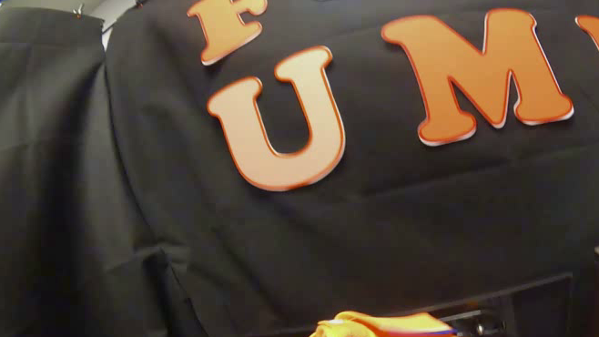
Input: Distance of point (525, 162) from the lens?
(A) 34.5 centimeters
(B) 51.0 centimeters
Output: (B) 51.0 centimeters
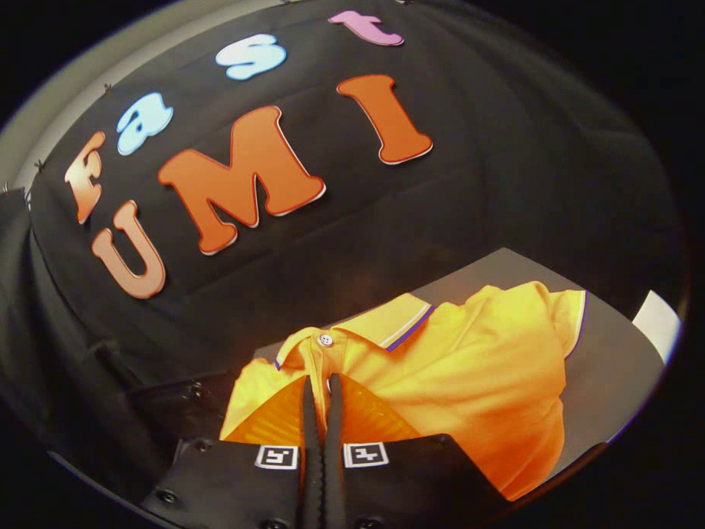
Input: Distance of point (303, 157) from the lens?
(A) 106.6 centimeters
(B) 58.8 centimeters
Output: (B) 58.8 centimeters
